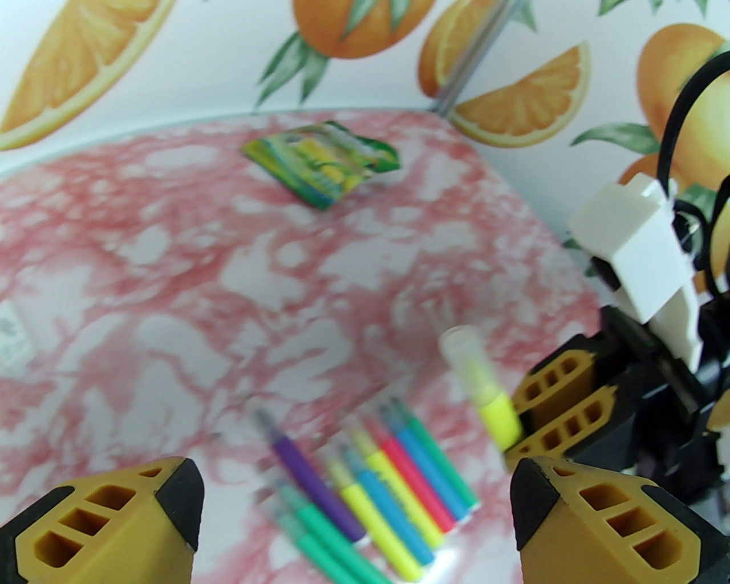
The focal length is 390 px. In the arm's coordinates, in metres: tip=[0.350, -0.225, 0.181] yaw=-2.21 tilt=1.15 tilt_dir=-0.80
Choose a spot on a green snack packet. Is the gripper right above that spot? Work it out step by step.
Green snack packet: at (320, 161)
Where the gripper would land: (247, 512)
Offset right in the picture: about 0.033 m
Offset up in the picture: about 0.350 m
Picture right, in the arm's axes = (cos(yaw), sin(yaw)) = (cos(-2.21), sin(-2.21)) = (-0.597, -0.803)
Picture up, in the arm's axes = (-sin(yaw), cos(yaw)) = (0.803, -0.597)
Move = offset right * picture right + offset up * picture up = 0.033 * (-0.597, -0.803) + 0.350 * (0.803, -0.597) = (0.261, -0.235) m
Goal = tip + move = (0.350, -0.225) + (0.261, -0.235) = (0.611, -0.460) m
Distance to move = sqrt(0.261^2 + (-0.235)^2) = 0.351 m
Lined up (within 0.02 m)? 0.351 >= 0.02, so no
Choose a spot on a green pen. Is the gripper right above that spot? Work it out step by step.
Green pen: at (305, 510)
Where the gripper would land: (247, 512)
Offset right in the picture: about 0.037 m
Offset up in the picture: about 0.004 m
Picture right, in the arm's axes = (cos(yaw), sin(yaw)) = (cos(-2.21), sin(-2.21)) = (-0.597, -0.803)
Picture up, in the arm's axes = (-sin(yaw), cos(yaw)) = (0.803, -0.597)
Move = offset right * picture right + offset up * picture up = 0.037 * (-0.597, -0.803) + 0.004 * (0.803, -0.597) = (-0.019, -0.032) m
Goal = tip + move = (0.350, -0.225) + (-0.019, -0.032) = (0.331, -0.257) m
Distance to move = sqrt((-0.019)^2 + (-0.032)^2) = 0.037 m
Lined up (within 0.02 m)? 0.037 >= 0.02, so no
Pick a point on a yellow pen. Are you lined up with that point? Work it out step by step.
Yellow pen: at (361, 437)
Where the gripper would land: (247, 512)
Offset right in the picture: about 0.080 m
Offset up in the picture: about 0.062 m
Picture right, in the arm's axes = (cos(yaw), sin(yaw)) = (cos(-2.21), sin(-2.21)) = (-0.597, -0.803)
Picture up, in the arm's axes = (-sin(yaw), cos(yaw)) = (0.803, -0.597)
Move = offset right * picture right + offset up * picture up = 0.080 * (-0.597, -0.803) + 0.062 * (0.803, -0.597) = (0.002, -0.101) m
Goal = tip + move = (0.350, -0.225) + (0.002, -0.101) = (0.352, -0.326) m
Distance to move = sqrt(0.002^2 + (-0.101)^2) = 0.101 m
Lined up (within 0.02 m)? 0.101 >= 0.02, so no
